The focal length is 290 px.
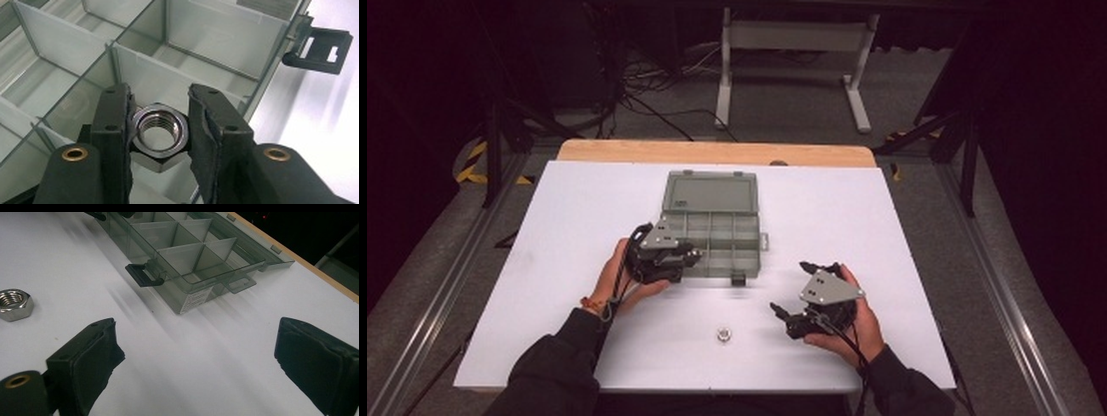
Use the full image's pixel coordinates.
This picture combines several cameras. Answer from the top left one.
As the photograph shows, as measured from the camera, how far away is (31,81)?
0.166m

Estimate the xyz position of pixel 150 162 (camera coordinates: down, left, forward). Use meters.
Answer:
(0.020, 0.010, 0.094)

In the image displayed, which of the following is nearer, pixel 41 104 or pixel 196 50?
pixel 41 104

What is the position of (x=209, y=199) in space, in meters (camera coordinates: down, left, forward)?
(0.028, -0.009, 0.086)

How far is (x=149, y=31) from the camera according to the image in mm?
159

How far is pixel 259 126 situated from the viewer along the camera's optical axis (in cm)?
15.9

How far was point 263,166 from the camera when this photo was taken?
0.070 m

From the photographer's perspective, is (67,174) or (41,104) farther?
(41,104)

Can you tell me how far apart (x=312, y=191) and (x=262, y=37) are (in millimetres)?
102

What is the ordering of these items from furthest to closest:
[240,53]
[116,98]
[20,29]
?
[20,29] → [240,53] → [116,98]

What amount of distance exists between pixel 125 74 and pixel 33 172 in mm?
62

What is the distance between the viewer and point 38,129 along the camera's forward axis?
0.342 ft

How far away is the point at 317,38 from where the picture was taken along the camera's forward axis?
161 mm

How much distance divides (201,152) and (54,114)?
60 mm

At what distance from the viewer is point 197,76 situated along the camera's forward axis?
0.175 meters

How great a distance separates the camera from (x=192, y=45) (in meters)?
0.179

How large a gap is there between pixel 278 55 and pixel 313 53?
0.031m
